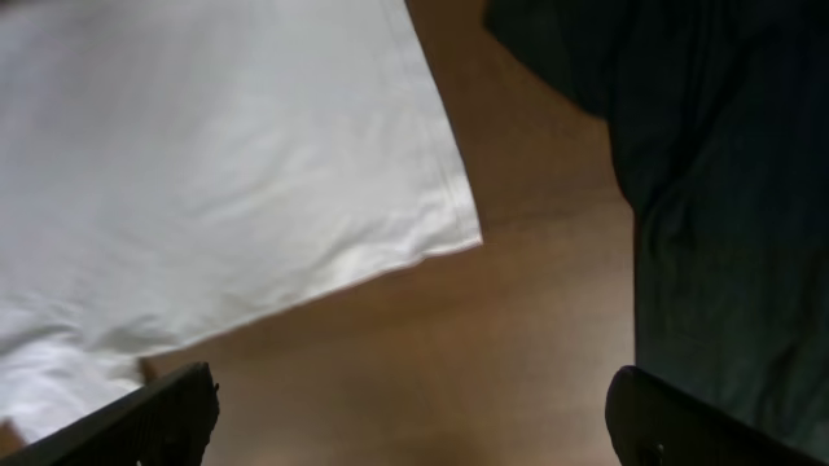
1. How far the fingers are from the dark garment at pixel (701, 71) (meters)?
Distance is 0.397 m.
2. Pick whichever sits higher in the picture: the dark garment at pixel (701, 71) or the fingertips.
The dark garment at pixel (701, 71) is higher in the picture.
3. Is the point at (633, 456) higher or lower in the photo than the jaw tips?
In the photo, the point at (633, 456) appears lower than the jaw tips.
